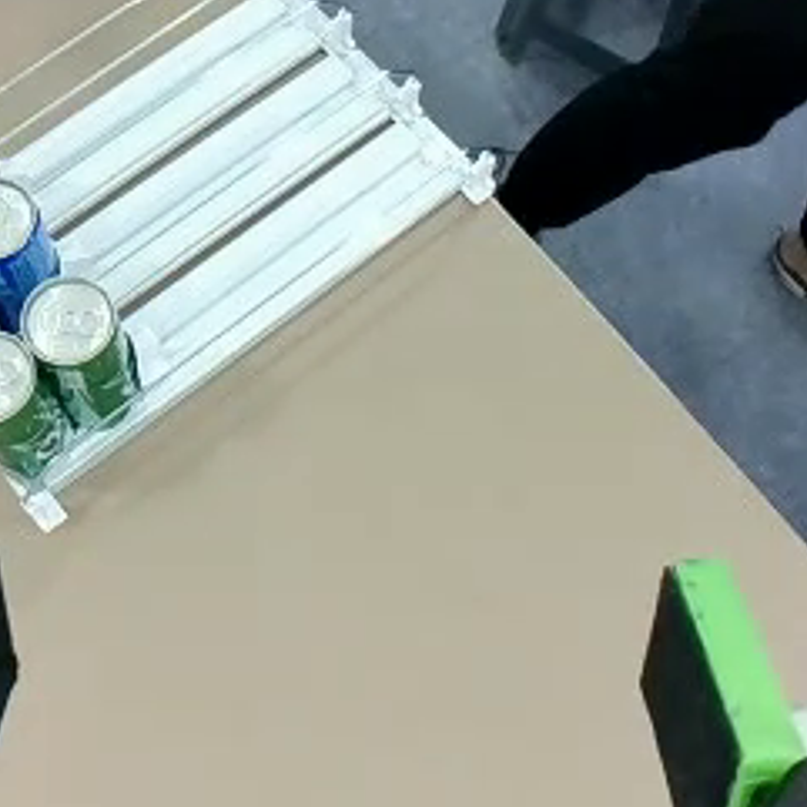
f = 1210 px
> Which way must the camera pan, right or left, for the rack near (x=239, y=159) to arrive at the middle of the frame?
left
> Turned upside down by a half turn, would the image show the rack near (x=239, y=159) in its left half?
no
